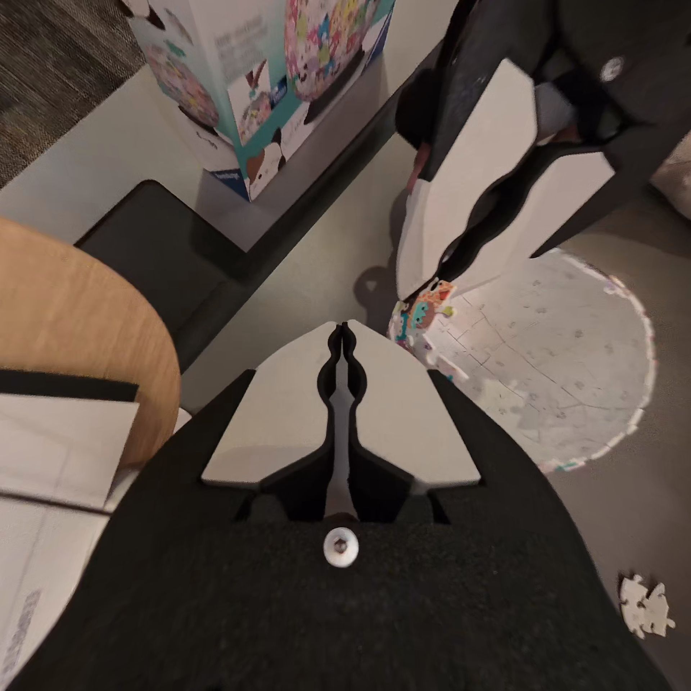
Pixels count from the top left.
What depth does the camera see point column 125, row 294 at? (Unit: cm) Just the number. 8.6
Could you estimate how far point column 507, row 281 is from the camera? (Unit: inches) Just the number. 6.8
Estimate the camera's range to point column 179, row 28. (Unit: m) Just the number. 0.119
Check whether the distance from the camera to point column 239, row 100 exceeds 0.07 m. Yes.
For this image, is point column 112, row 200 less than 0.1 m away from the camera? No.
